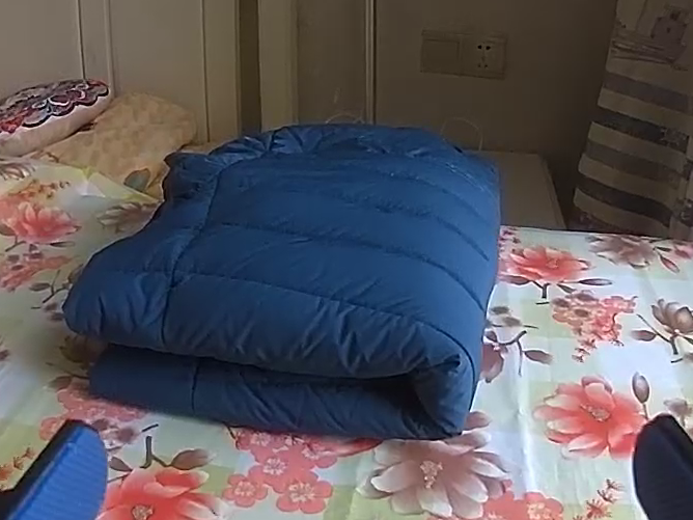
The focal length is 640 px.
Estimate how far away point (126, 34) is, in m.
1.256
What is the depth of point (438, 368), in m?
0.328
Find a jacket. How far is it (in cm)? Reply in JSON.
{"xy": [301, 268], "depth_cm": 34.9}
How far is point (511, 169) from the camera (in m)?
1.167
